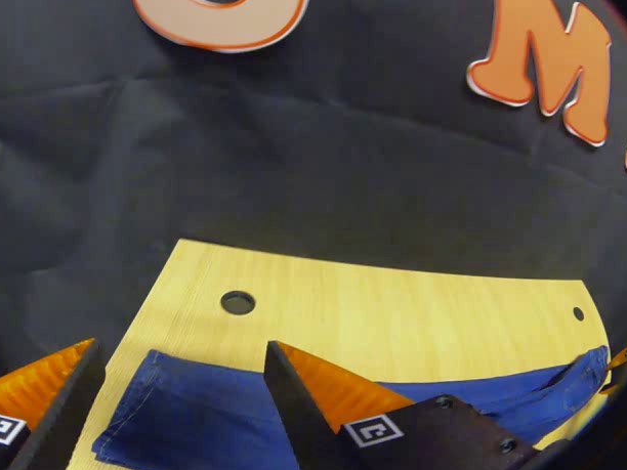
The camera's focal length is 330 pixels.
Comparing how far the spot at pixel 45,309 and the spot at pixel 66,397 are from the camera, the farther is the spot at pixel 45,309.
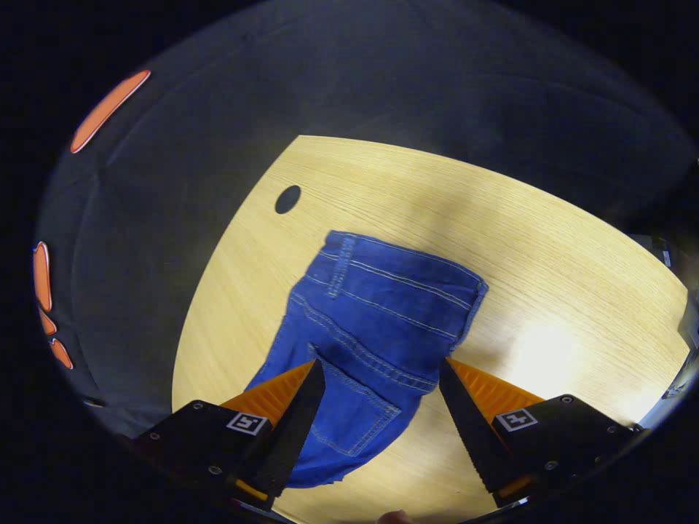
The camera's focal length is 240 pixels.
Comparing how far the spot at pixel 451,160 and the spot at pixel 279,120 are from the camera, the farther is the spot at pixel 279,120.
